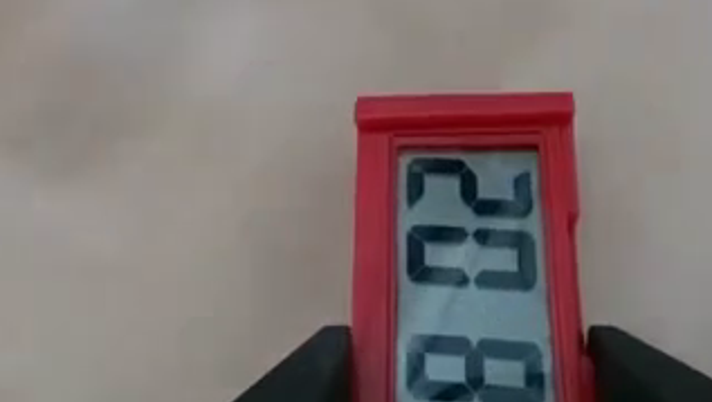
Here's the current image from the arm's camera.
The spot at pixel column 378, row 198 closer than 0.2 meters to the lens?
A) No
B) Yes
B) Yes
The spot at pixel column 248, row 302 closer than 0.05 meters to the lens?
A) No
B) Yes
A) No
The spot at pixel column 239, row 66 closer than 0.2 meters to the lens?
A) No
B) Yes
B) Yes
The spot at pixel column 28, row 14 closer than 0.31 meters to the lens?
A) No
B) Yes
B) Yes
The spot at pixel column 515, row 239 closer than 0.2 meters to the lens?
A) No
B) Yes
B) Yes
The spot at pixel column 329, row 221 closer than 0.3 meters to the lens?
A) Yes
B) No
A) Yes
